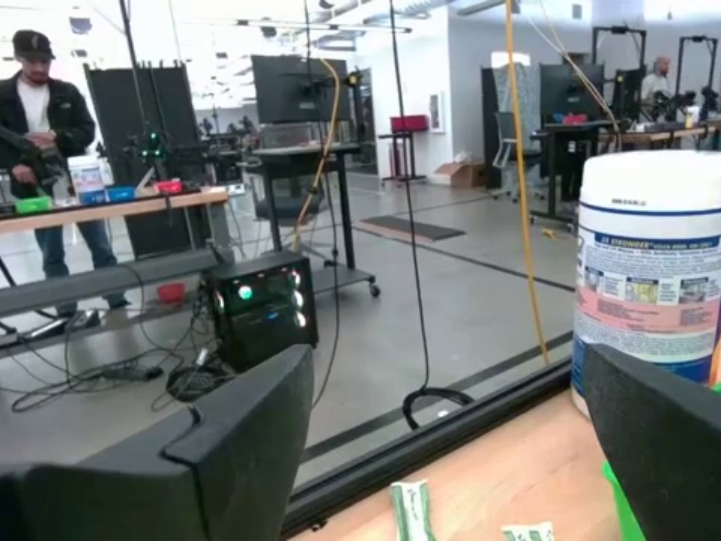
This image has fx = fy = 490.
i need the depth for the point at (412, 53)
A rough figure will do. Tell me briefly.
The point at (412, 53) sits 525 centimeters from the camera.
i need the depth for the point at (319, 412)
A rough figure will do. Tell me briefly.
The point at (319, 412) sits 168 centimeters from the camera.
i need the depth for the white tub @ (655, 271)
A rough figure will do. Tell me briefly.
The white tub @ (655, 271) sits 30 centimeters from the camera.
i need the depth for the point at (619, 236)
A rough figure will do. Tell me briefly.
The point at (619, 236) sits 31 centimeters from the camera.
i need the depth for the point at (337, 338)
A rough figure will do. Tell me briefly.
The point at (337, 338) sits 221 centimeters from the camera.
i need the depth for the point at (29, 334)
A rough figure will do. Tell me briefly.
The point at (29, 334) sits 236 centimeters from the camera.
